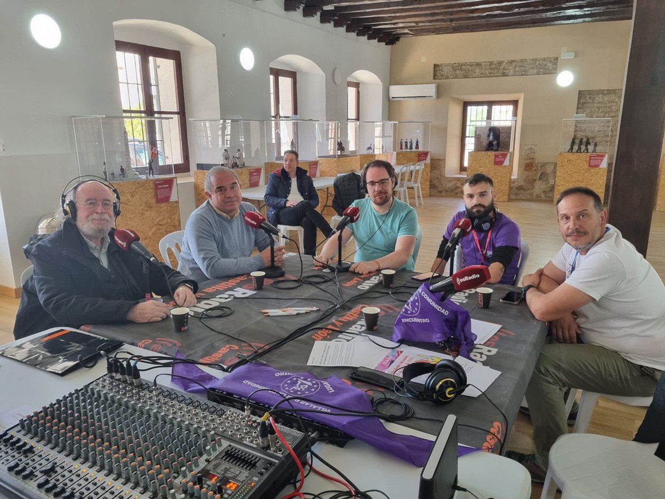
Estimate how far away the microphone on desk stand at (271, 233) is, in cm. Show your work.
Endpoints: (255, 211), (280, 277)
True size ≈ 35.0 cm
Size in the image = sqrt((280 - 255)^2 + (277 - 211)^2) = 71 px
Focal length ≈ 480 px
Distance from the camera = focal length * true size / size in the image = 480 * 35.0 / 71 = 236.6 cm
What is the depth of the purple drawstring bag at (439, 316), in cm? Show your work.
Endpoints: (395, 319), (476, 337)
True size ≈ 26.8 cm
Size in the image = sqrt((476 - 395)^2 + (337 - 319)^2) = 83 px
Distance from the camera = focal length * true size / size in the image = 480 * 26.8 / 83 = 155.0 cm
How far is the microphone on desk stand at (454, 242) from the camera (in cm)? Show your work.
Endpoints: (470, 220), (449, 276)
True size ≈ 23.7 cm
Size in the image = sqrt((470 - 449)^2 + (276 - 220)^2) = 60 px
Distance from the camera = focal length * true size / size in the image = 480 * 23.7 / 60 = 189.6 cm
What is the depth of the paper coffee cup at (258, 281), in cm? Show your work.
Endpoints: (257, 271), (257, 290)
True size ≈ 9.1 cm
Size in the image = 290 - 271 = 19 px
Distance from the camera = focal length * true size / size in the image = 480 * 9.1 / 19 = 229.9 cm
